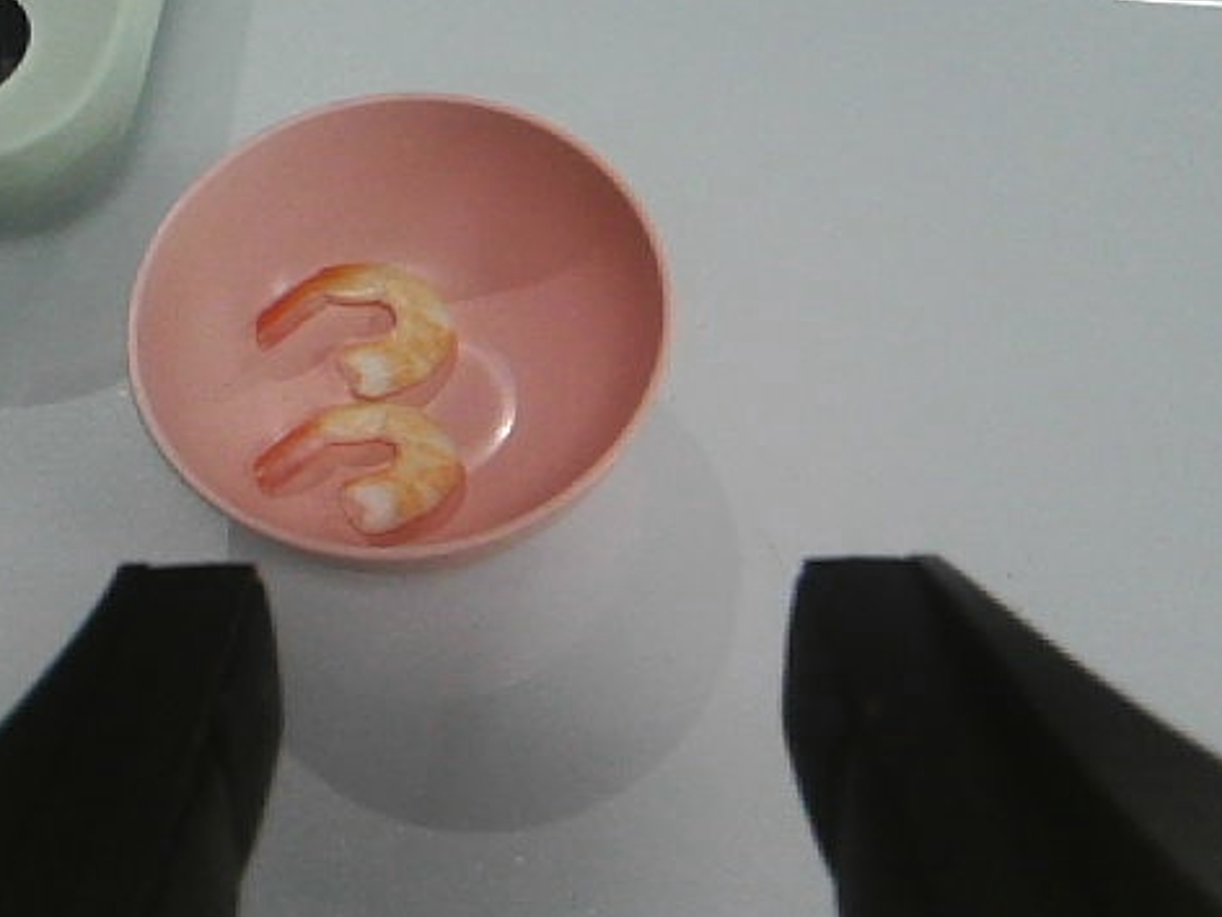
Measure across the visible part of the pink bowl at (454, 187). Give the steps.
True span ≈ 13.2 cm
Opposite edges: (130, 330), (669, 330)
Span in the image = 669 − 130 = 539 px
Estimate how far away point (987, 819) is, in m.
0.082
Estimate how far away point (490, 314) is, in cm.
37.0
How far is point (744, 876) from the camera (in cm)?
30.1
